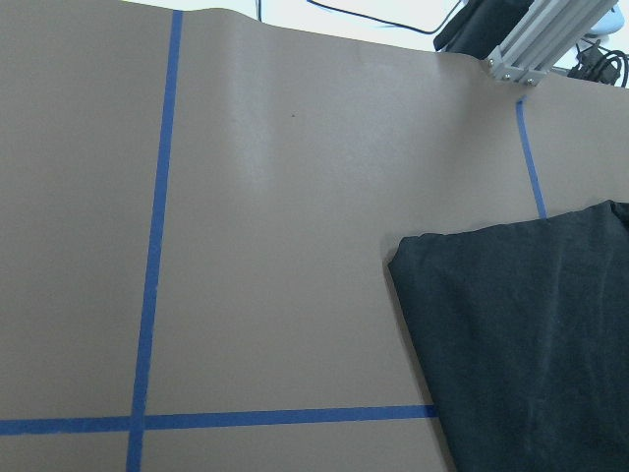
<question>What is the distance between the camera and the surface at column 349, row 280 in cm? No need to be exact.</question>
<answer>41 cm</answer>
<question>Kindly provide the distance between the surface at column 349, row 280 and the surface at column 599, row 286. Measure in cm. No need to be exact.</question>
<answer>27 cm</answer>
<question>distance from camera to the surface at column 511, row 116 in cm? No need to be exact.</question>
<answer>54 cm</answer>
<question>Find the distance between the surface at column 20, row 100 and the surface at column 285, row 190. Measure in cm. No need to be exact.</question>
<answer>24 cm</answer>
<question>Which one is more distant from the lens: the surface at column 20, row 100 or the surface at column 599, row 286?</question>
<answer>The surface at column 599, row 286</answer>
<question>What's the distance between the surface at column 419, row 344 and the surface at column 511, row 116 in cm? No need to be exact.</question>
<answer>31 cm</answer>
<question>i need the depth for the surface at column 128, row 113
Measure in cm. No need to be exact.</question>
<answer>42 cm</answer>
